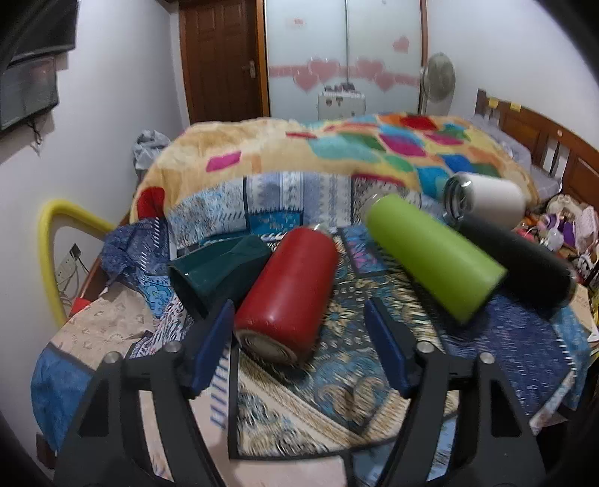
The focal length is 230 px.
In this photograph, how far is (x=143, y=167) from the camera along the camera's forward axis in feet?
4.08

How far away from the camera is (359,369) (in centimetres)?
15.6

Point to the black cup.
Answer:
(519, 262)

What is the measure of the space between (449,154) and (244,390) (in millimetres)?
888

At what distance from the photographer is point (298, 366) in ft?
0.53

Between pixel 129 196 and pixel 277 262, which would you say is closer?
pixel 277 262

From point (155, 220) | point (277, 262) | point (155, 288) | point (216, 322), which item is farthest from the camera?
point (155, 220)

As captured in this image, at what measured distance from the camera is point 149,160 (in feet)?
4.07

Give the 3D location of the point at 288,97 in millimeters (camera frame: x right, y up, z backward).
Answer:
(-107, 1244, -1716)

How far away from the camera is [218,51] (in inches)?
68.08

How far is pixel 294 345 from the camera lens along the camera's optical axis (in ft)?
0.45

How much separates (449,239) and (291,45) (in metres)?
2.05

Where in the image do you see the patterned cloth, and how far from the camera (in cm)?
[337, 375], 15.4 cm

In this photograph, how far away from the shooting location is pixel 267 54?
1442 millimetres

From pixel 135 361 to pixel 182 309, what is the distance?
0.526 ft

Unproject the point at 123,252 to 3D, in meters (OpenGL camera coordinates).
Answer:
(-0.397, -0.025, -0.405)

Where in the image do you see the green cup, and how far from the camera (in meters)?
(221,268), 0.169 meters

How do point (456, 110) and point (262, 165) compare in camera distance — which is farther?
point (456, 110)

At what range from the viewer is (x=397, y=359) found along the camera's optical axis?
0.07m

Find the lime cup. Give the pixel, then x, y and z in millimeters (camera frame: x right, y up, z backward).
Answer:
[434, 255], at (120, -12, -181)

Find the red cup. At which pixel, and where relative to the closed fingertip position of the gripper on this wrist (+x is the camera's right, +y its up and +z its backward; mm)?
(288, 292), offset (-8, 0, -25)

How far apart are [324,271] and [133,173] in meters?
1.71
